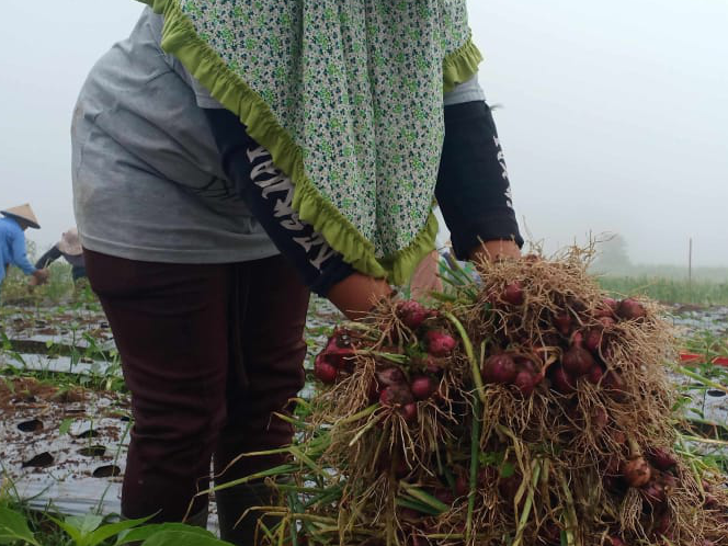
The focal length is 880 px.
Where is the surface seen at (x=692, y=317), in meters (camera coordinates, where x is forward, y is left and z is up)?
(5.02, -1.92, -0.26)

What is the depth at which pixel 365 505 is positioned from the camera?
114 centimetres

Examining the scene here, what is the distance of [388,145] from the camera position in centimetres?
139

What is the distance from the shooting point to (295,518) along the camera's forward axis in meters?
1.16

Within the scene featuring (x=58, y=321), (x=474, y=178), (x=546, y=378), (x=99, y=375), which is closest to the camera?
(x=546, y=378)

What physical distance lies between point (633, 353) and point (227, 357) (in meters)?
0.72

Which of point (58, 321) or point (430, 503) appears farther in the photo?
point (58, 321)

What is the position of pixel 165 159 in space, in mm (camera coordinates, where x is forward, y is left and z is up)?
(1428, 312, 181)

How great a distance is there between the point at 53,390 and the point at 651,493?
239cm

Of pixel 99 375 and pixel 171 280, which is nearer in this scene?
pixel 171 280

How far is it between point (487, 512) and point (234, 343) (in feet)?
2.27

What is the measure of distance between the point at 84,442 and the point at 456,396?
1734 millimetres

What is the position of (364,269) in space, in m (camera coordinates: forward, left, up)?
(1.29, 0.00, 0.01)

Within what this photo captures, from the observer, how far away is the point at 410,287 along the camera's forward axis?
1.38 m

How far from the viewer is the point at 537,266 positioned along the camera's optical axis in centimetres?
113

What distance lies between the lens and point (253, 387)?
1.69 meters

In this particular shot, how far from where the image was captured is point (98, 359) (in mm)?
3725

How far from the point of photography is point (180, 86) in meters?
1.41

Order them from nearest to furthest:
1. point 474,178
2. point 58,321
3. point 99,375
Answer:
point 474,178
point 99,375
point 58,321

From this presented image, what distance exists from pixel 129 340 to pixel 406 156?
538 millimetres

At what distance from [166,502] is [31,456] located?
3.74 feet

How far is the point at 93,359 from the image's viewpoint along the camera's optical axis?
3.71m

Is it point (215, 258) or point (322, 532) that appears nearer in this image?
point (322, 532)
